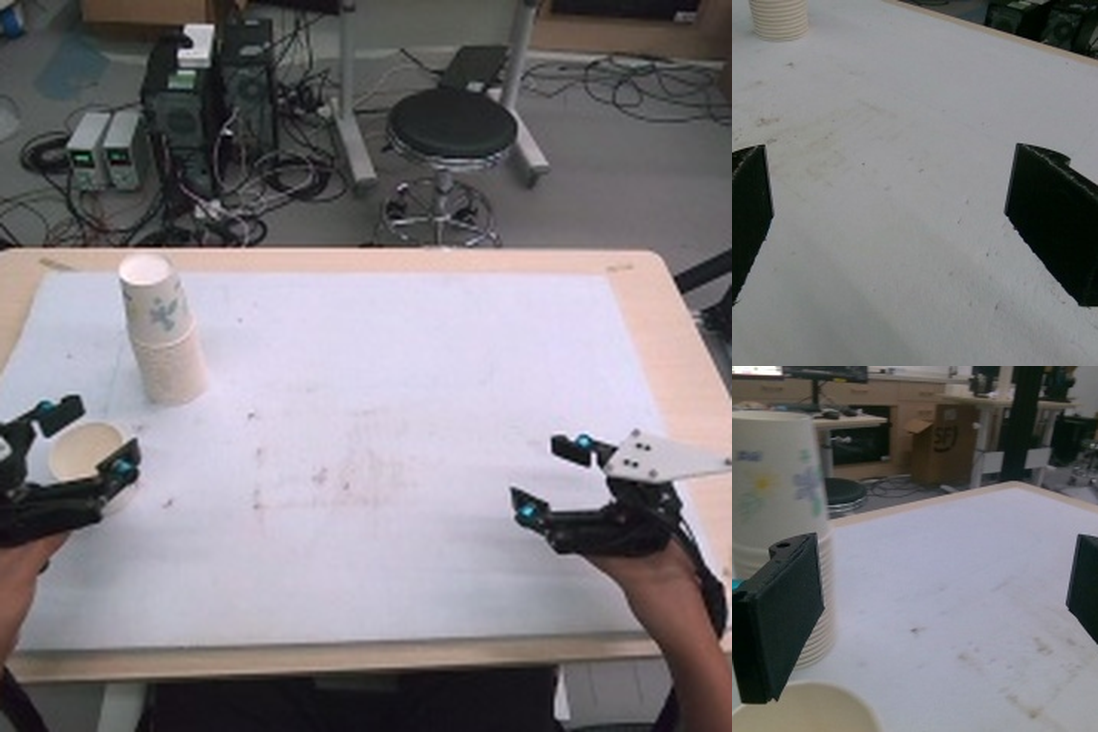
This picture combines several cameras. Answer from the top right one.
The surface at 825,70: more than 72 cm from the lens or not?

No

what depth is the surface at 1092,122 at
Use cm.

I'd estimate 32.4 cm.

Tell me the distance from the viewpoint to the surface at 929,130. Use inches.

Depth: 11.6 in.

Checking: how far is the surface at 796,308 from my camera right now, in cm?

About 16.8 cm from the camera.

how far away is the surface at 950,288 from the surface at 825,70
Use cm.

Straight line: 27.7 cm.

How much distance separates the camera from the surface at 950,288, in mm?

I'd estimate 189 mm.

